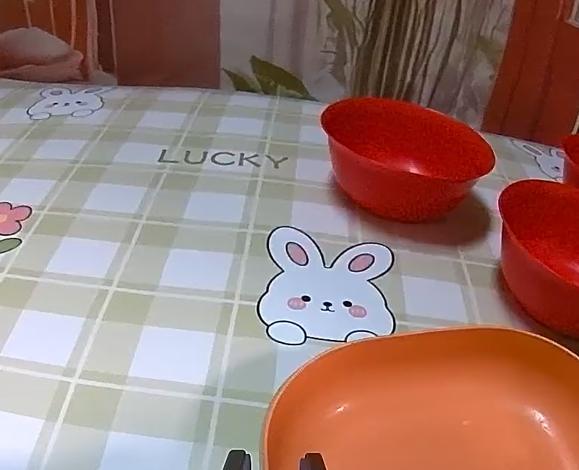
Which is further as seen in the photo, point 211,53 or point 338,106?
point 211,53

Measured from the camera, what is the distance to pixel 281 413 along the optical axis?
18.1 cm

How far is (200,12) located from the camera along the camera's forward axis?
0.518m

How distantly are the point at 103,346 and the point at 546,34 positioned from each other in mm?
507

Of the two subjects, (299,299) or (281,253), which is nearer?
(299,299)

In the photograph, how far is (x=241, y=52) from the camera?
55.0 cm

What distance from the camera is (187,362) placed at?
243 mm

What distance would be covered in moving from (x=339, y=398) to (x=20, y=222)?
0.231 m

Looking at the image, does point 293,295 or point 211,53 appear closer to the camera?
point 293,295

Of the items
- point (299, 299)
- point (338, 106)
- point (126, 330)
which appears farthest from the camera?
point (338, 106)

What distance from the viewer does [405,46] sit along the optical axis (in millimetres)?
534

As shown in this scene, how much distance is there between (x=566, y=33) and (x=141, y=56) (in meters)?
0.441

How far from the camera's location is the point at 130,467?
0.196 m

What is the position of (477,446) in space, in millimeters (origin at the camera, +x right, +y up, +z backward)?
(75, -80, -194)

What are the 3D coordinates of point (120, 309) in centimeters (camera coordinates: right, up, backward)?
(-8.5, -3.6, -26.5)

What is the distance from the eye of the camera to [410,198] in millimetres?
327

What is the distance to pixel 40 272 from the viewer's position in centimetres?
28.2

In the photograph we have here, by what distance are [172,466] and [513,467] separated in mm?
136

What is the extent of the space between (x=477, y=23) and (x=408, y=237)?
11.52 inches

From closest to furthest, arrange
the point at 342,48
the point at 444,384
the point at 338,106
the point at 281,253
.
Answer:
the point at 444,384, the point at 281,253, the point at 338,106, the point at 342,48

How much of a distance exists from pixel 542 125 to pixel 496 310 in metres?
0.348

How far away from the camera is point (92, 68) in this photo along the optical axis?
557 mm

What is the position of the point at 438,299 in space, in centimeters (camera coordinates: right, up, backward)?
(8.3, -3.5, -29.9)
